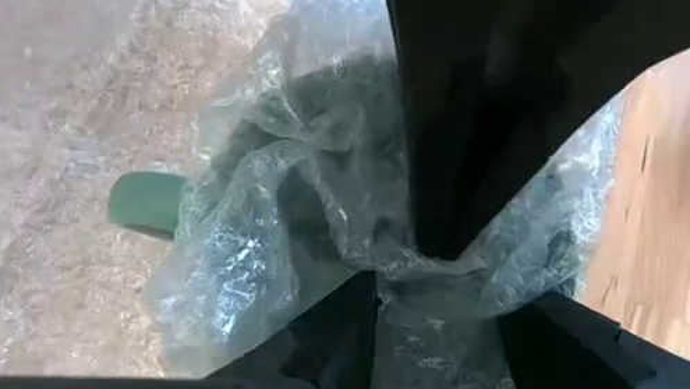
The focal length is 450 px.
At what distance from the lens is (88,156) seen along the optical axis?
0.182 m

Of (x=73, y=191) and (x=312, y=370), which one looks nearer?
(x=312, y=370)

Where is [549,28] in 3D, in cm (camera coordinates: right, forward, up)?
(2.8, 6.0, 2.3)

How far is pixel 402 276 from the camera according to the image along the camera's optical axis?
0.301ft

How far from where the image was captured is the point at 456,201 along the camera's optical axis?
0.274 ft

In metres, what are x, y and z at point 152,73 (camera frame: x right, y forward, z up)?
(-0.077, 0.190, 0.049)

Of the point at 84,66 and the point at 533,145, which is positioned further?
the point at 84,66

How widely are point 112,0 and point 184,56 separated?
1.50 inches

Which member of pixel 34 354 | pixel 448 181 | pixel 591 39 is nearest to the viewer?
pixel 591 39

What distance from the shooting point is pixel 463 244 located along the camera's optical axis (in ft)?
0.291

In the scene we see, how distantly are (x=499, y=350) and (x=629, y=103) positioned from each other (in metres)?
0.175

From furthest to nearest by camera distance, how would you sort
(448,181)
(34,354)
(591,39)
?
(34,354) > (448,181) > (591,39)

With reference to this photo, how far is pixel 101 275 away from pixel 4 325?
3.6 centimetres

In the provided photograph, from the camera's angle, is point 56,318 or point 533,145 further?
point 56,318

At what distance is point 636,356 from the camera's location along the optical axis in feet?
0.192

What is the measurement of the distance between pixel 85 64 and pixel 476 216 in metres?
0.175

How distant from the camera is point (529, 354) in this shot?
0.081 meters

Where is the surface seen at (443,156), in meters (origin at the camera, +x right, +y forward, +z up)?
(0.018, 0.079, 0.007)

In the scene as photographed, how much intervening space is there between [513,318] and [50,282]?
16.5 centimetres

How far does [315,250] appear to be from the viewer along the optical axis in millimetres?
100

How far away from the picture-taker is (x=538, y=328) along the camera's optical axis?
76 millimetres

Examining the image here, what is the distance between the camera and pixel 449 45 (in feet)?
0.216
